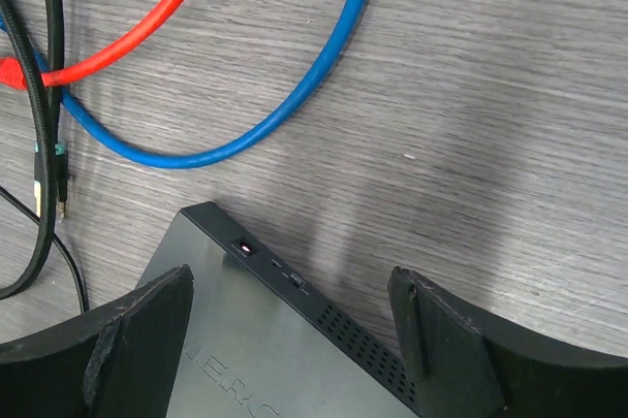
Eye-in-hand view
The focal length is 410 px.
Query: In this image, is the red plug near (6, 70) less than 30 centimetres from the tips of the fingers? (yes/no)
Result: yes
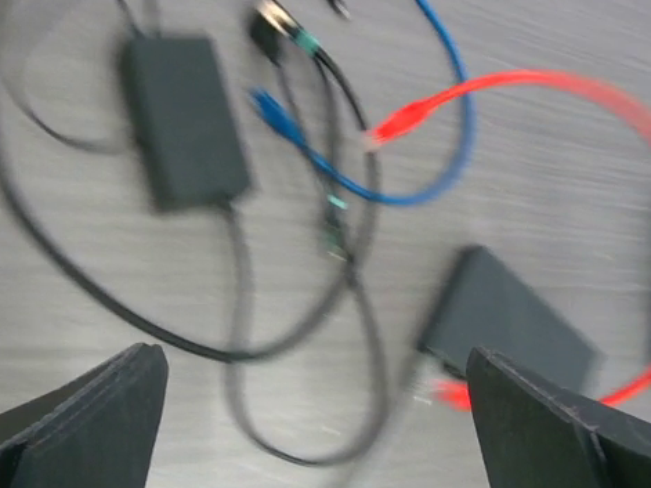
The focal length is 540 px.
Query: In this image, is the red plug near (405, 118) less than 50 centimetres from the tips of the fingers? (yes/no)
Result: yes
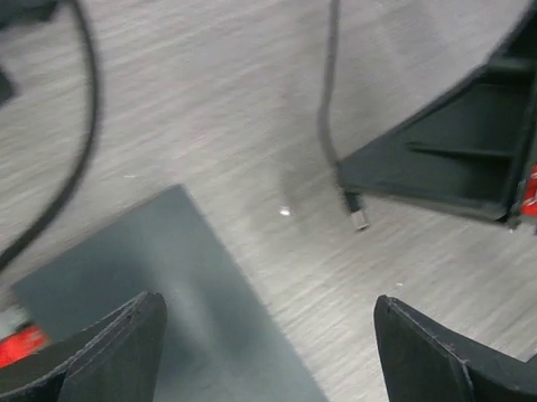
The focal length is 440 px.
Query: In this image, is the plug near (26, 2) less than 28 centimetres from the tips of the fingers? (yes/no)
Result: yes
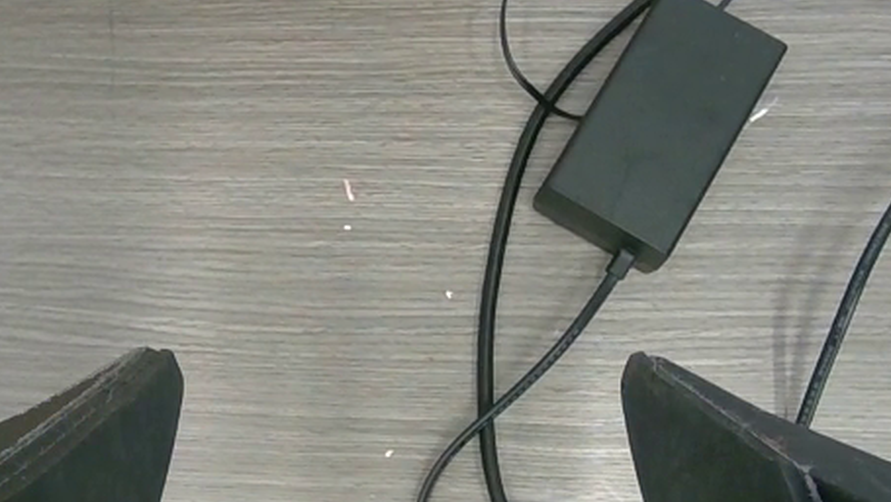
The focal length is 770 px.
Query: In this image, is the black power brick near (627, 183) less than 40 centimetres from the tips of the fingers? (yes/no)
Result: yes
